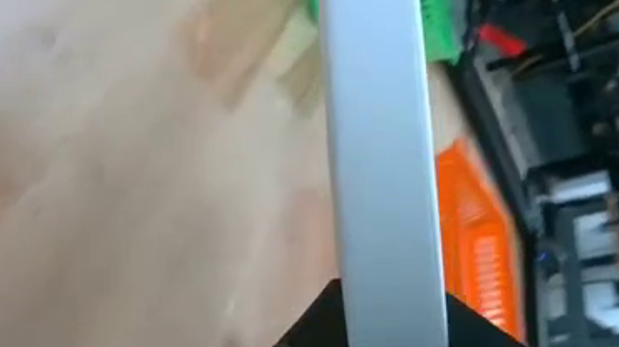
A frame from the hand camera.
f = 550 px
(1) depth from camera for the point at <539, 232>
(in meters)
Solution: The point at <539, 232> sits about 0.688 m away.
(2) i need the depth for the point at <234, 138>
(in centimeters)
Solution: Maybe 24.0 cm.
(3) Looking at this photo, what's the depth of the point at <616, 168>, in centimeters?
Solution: Roughly 385.8 cm from the viewpoint.
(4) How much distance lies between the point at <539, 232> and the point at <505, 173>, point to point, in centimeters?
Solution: 11.8 cm or so.
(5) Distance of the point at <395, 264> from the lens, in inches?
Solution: Looks like 3.0 in.
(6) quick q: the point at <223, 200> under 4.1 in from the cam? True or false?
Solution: False.
